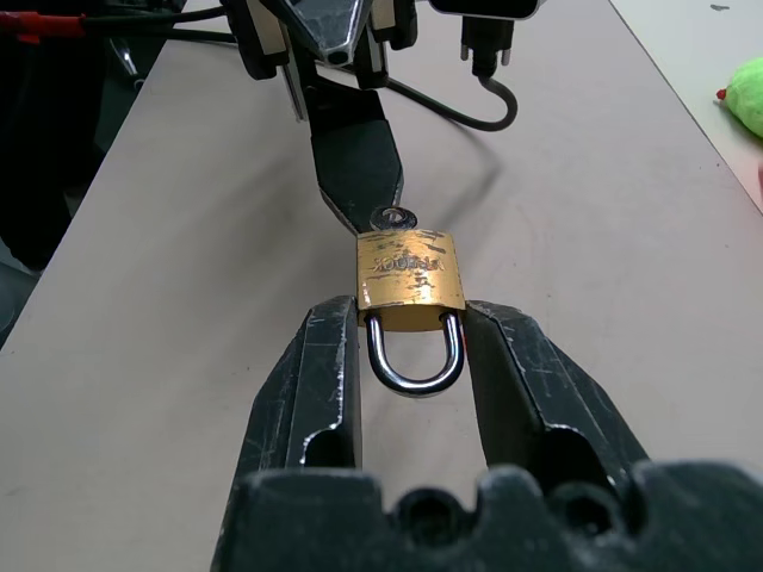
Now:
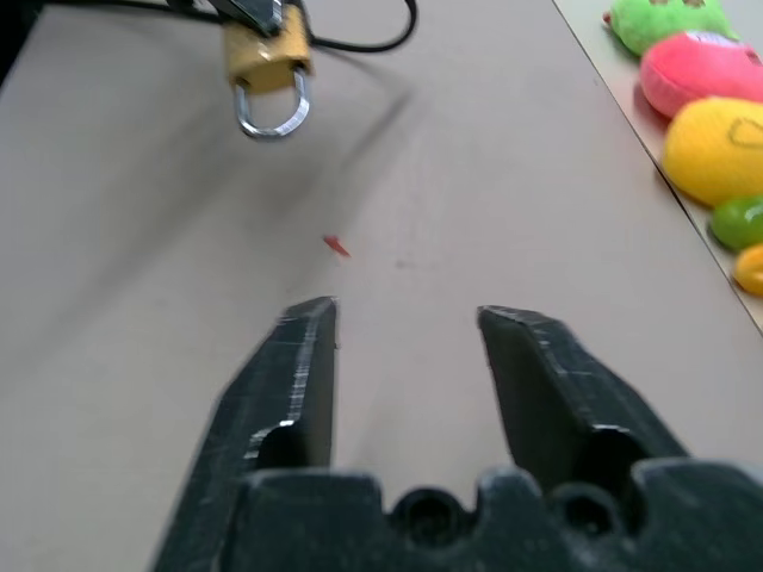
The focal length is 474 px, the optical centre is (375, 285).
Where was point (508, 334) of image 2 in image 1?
on the gripper
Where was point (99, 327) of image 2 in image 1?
[196, 441]
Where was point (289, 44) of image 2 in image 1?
moved
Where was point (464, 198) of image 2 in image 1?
[585, 293]
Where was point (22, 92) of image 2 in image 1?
[122, 152]
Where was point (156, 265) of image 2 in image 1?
[259, 364]
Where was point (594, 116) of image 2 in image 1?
[711, 199]
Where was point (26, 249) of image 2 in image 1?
[120, 338]
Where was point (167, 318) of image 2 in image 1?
hidden
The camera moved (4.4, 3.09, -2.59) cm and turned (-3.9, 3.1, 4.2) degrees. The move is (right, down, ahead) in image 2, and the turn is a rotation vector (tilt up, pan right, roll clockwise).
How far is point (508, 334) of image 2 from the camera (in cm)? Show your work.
Same point in image 1: it moves with the camera, so can't triangulate
Depth ≈ 8.4 cm
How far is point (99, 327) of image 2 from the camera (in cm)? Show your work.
Same point in image 1: (196, 441)
Lens distortion: small
Without the rotation = (196, 441) rotated by (3.9, -3.1, -4.2) degrees = (181, 422)
Shift in y = 422 - 327 = 95 px
Pixels from centre = 422 - 285 = 137 px
Depth = (focal length × move down - pixels from centre × move ahead) / shift = (474 × 3.09 - 137 × (-2.59)) / 95 = (1464.66 - (-354.83)) / 95 = 1819.49 / 95 = 19.2 cm
